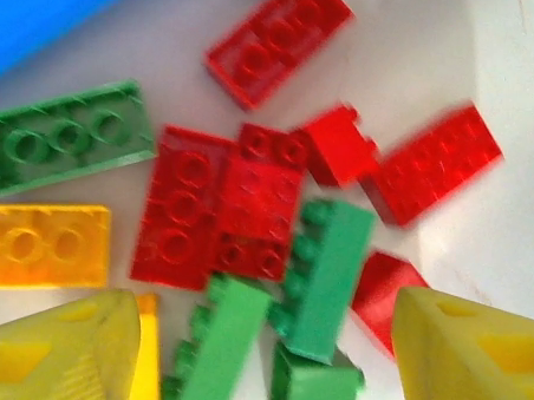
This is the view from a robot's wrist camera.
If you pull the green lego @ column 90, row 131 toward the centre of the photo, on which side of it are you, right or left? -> right
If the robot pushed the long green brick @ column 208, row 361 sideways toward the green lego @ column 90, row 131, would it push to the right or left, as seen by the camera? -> left
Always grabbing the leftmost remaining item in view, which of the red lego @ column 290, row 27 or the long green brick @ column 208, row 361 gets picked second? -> the red lego
